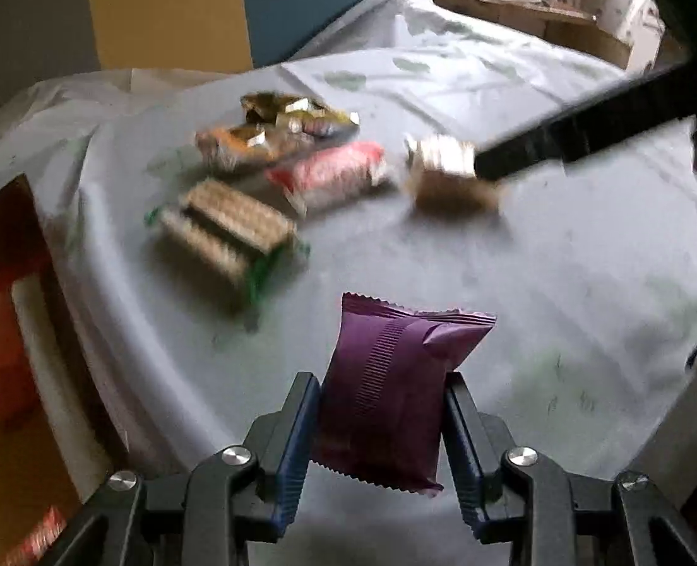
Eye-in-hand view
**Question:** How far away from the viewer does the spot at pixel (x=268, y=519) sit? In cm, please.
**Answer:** 6.6 cm

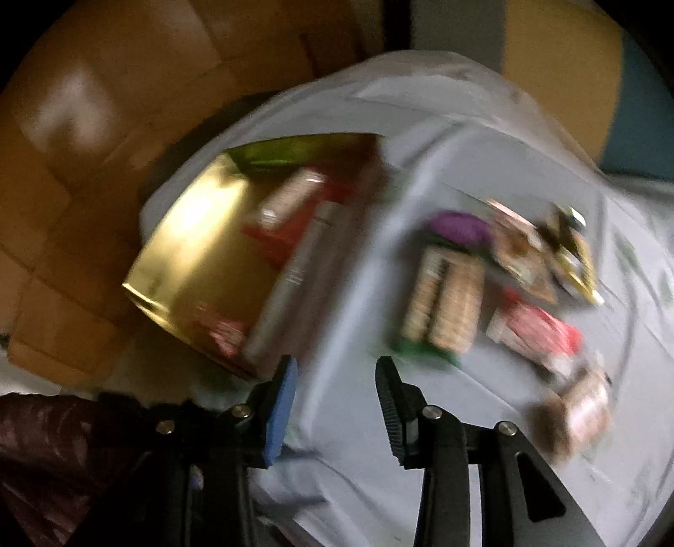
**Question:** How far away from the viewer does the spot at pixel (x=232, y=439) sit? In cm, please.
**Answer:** 6.3 cm

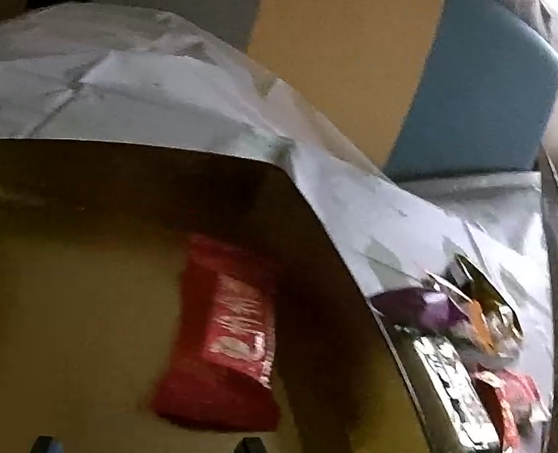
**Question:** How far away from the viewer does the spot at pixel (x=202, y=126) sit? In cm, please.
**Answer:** 45.9 cm

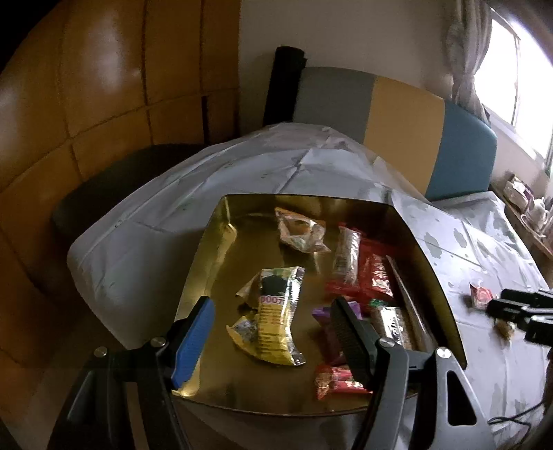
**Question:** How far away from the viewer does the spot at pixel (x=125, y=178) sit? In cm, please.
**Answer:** 54.5 cm

